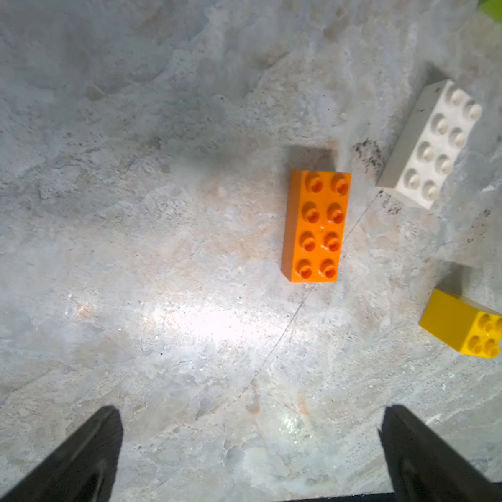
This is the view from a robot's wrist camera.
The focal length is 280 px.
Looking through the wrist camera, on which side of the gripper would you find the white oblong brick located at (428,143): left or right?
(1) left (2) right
2
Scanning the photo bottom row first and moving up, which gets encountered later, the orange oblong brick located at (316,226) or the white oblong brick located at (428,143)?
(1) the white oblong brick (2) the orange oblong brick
1
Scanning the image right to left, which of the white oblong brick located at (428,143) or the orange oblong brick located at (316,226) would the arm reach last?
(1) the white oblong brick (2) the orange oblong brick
2
